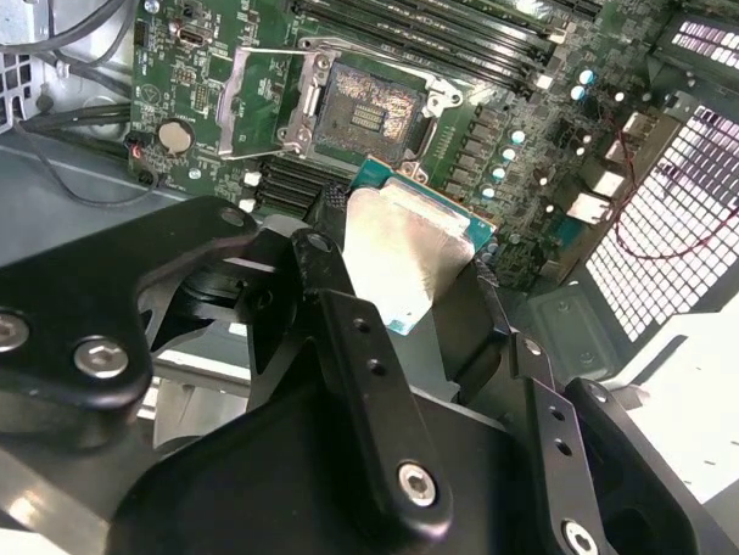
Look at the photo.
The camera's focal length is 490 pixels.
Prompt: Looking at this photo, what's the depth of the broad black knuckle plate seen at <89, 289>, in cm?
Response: approximately 6.9 centimeters

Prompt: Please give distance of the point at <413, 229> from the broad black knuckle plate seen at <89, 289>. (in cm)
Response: approximately 9.1 centimeters

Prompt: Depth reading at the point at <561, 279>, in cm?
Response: approximately 33.3 centimeters

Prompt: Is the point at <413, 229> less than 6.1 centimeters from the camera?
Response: no

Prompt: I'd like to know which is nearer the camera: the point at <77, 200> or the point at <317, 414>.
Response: the point at <317, 414>

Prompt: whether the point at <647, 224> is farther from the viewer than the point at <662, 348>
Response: yes

